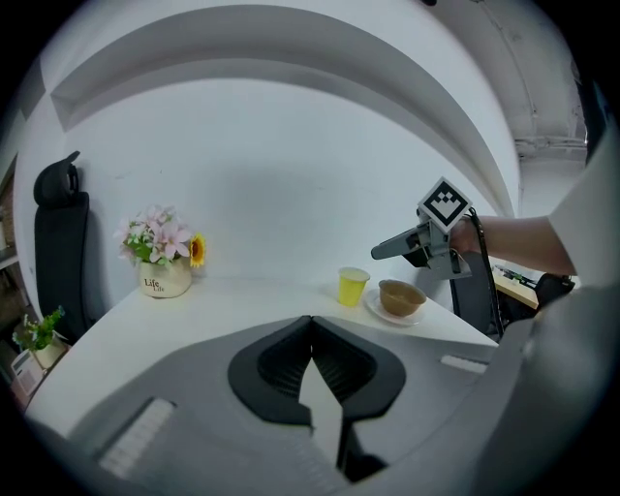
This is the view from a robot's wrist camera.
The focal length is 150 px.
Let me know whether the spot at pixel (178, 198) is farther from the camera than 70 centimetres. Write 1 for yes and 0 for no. 0
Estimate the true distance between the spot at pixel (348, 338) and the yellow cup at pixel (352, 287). 25 centimetres
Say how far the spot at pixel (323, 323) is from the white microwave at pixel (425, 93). no white microwave in view
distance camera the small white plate 31 centimetres
